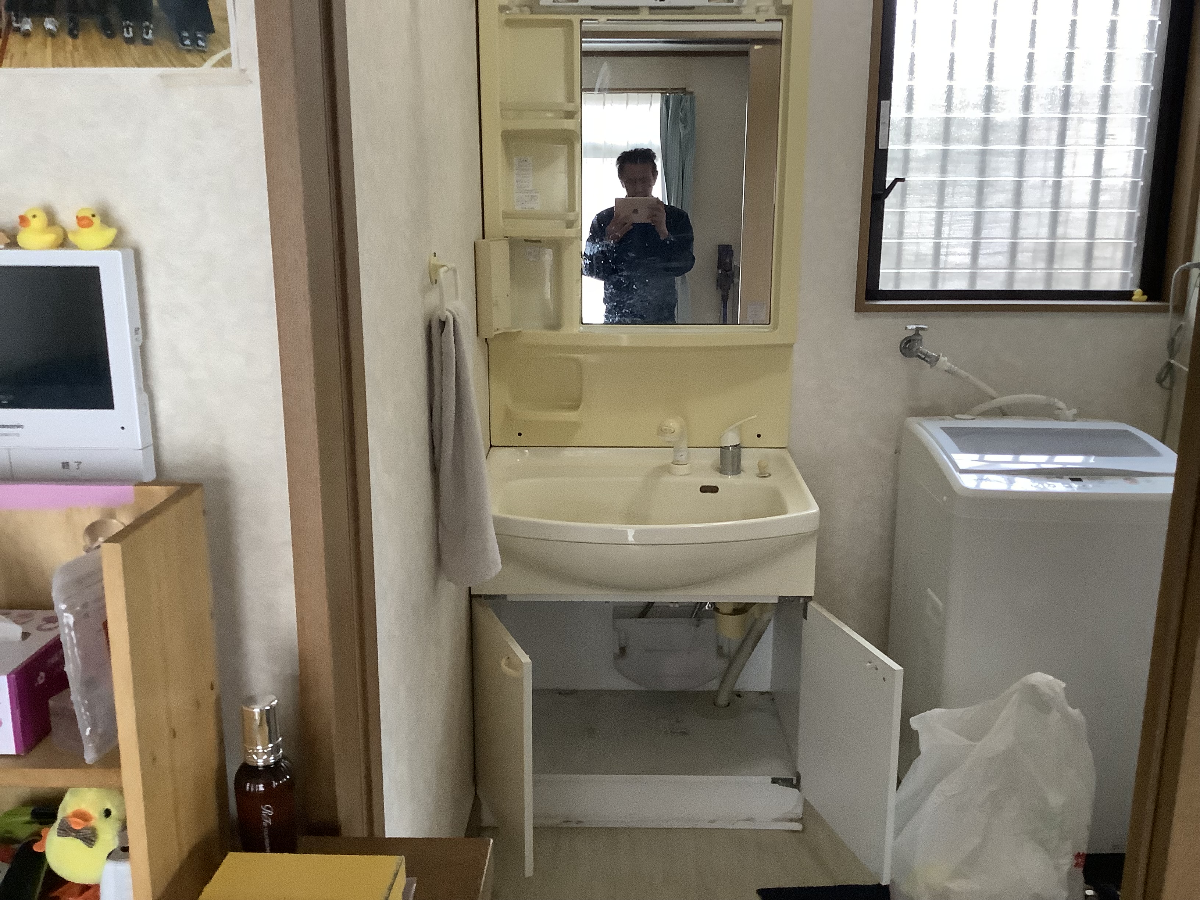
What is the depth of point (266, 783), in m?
1.335
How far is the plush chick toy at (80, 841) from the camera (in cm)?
129.1
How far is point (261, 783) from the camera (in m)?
1.335
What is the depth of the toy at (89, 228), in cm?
123.8
